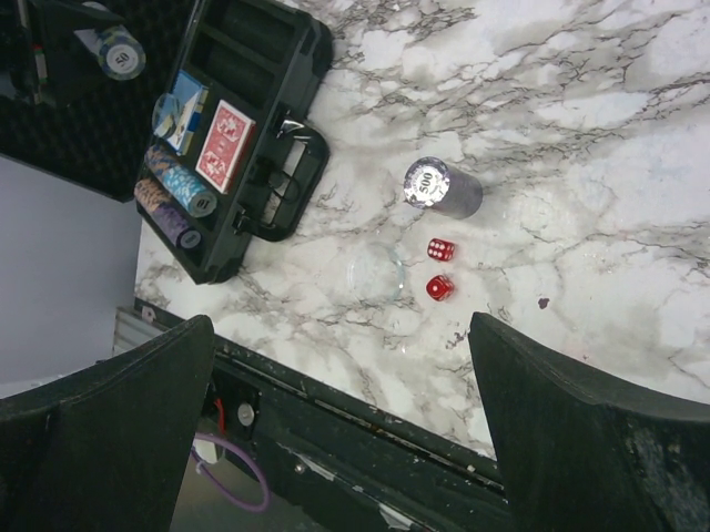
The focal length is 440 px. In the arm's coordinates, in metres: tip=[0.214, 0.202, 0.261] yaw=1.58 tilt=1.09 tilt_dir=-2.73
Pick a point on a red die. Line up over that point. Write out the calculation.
Red die: at (439, 249)
Going straight down, the gripper lands at: (540, 311)
Error right in the image ≈ -0.076 m
Error up in the image ≈ 0.055 m
Image right, in the arm's axes = (cos(yaw), sin(yaw)) = (cos(1.58), sin(1.58)) = (-0.009, 1.000)
Image up, in the arm's axes = (-sin(yaw), cos(yaw)) = (-1.000, -0.009)
Move = error right × image right + error up × image up = -0.076 × (-0.009, 1.000) + 0.055 × (-1.000, -0.009) = (-0.054, -0.076) m
New position = tip + move = (0.214, 0.202) + (-0.054, -0.076) = (0.160, 0.126) m
Length of the move = √((-0.054)² + (-0.076)²) = 0.093 m
Lined up to begin with (within 0.02 m)? 0.093 ≥ 0.02, so no
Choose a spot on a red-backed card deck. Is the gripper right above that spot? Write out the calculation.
Red-backed card deck: at (230, 130)
Going straight down, the gripper lands at: (540, 311)
Error right in the image ≈ -0.305 m
Error up in the image ≈ 0.208 m
Image right, in the arm's axes = (cos(yaw), sin(yaw)) = (cos(1.58), sin(1.58)) = (-0.009, 1.000)
Image up, in the arm's axes = (-sin(yaw), cos(yaw)) = (-1.000, -0.009)
Move = error right × image right + error up × image up = -0.305 × (-0.009, 1.000) + 0.208 × (-1.000, -0.009) = (-0.205, -0.307) m
New position = tip + move = (0.214, 0.202) + (-0.205, -0.307) = (0.009, -0.105) m
Length of the move = √((-0.205)² + (-0.307)²) = 0.369 m
Lined up (within 0.02 m)? 0.369 ≥ 0.02, so no
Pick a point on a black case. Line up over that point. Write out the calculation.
Black case: at (260, 54)
Going straight down, the gripper lands at: (540, 311)
Error right in the image ≈ -0.259 m
Error up in the image ≈ 0.281 m
Image right, in the arm's axes = (cos(yaw), sin(yaw)) = (cos(1.58), sin(1.58)) = (-0.009, 1.000)
Image up, in the arm's axes = (-sin(yaw), cos(yaw)) = (-1.000, -0.009)
Move = error right × image right + error up × image up = -0.259 × (-0.009, 1.000) + 0.281 × (-1.000, -0.009) = (-0.279, -0.262) m
New position = tip + move = (0.214, 0.202) + (-0.279, -0.262) = (-0.065, -0.060) m
Length of the move = √((-0.279)² + (-0.262)²) = 0.383 m
Lined up to begin with (within 0.02 m)? 0.383 ≥ 0.02, so no
